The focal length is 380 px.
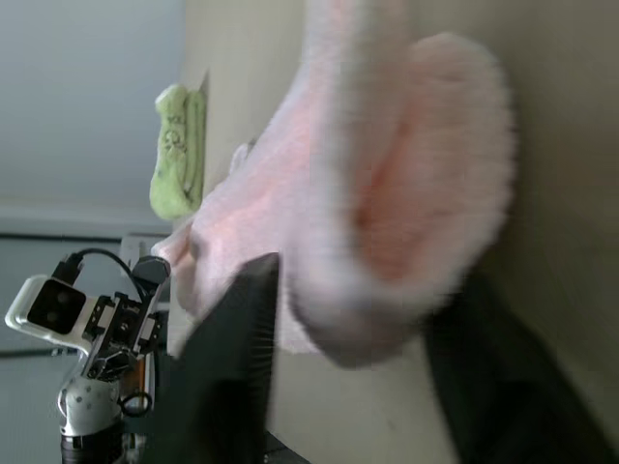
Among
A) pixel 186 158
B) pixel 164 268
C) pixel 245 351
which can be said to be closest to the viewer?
pixel 245 351

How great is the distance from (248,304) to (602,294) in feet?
0.22

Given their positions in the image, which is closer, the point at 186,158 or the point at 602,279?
the point at 602,279

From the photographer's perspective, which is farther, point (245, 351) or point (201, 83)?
point (201, 83)

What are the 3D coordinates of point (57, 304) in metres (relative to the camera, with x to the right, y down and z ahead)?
(-0.214, 0.062, 0.323)

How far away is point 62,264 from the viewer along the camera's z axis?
13.62 inches

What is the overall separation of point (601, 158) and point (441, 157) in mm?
31

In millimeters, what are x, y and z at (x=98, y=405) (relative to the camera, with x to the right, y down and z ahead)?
(-218, 181, 394)

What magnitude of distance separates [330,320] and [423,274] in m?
0.02

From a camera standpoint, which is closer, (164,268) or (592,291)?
(592,291)

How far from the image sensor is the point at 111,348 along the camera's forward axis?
32.9 centimetres

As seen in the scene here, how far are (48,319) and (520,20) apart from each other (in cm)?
37.3

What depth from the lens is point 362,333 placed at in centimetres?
6.9

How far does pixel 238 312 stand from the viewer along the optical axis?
0.07 meters

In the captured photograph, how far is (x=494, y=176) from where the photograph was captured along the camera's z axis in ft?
0.24

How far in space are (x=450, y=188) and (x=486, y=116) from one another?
18 mm

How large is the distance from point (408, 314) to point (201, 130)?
479mm

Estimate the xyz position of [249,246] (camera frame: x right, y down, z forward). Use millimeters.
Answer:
(-28, 7, 186)

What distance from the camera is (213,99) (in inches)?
18.04

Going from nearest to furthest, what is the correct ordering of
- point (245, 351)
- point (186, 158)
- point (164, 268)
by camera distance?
point (245, 351) → point (164, 268) → point (186, 158)

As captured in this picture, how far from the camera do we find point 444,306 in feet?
0.21

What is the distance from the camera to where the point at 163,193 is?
48.4 cm

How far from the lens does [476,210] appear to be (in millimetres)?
72
